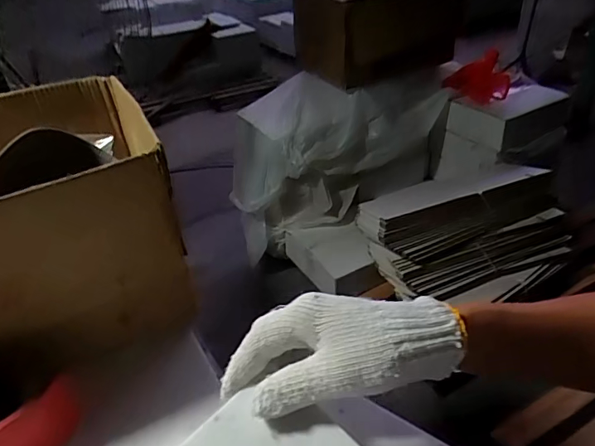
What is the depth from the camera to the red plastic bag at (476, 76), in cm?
157.0
